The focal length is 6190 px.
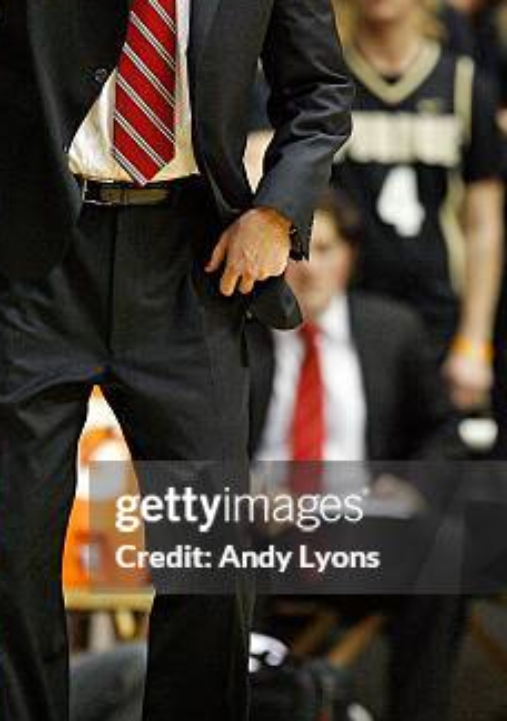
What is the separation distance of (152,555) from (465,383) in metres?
9.69

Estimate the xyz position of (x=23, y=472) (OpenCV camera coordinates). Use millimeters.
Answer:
(-396, 193, 10662)

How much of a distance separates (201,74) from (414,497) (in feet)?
31.5

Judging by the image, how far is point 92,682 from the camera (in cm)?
1788

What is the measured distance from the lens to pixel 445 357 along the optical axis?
21.4 metres

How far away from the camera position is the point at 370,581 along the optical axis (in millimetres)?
20203

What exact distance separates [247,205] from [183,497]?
0.54 meters

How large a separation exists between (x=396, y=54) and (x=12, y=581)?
10852 millimetres

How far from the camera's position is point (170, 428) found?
35.5 ft

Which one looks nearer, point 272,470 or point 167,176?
point 167,176

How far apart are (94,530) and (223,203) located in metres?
8.27

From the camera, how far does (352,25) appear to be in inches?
840

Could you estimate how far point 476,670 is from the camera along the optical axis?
21.9 metres

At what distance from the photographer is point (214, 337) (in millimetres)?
10953

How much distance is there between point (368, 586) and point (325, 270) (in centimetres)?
105

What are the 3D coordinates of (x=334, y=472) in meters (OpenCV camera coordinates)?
(0.26, 0.37, 20.14)

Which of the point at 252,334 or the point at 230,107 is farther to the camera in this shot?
the point at 252,334

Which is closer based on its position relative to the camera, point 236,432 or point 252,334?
point 236,432

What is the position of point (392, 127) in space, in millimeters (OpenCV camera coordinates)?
(477, -798, 21252)

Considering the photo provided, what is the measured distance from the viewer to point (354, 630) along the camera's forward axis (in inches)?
809

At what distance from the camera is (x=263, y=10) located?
1096cm
